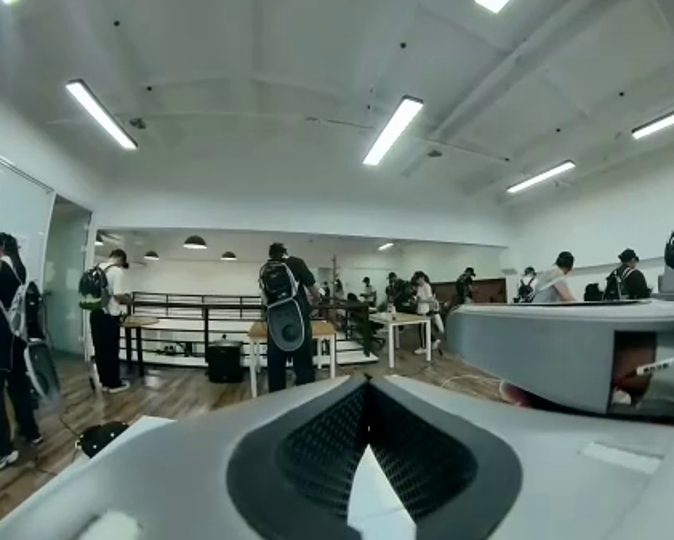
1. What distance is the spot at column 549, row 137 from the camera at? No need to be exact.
approx. 248 centimetres
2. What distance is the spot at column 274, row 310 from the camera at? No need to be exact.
approx. 229 centimetres
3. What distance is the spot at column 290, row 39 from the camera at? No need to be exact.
approx. 190 centimetres
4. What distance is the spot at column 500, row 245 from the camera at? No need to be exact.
approx. 467 centimetres
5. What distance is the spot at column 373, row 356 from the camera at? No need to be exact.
approx. 405 centimetres
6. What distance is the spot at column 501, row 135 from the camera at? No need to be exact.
approx. 278 centimetres
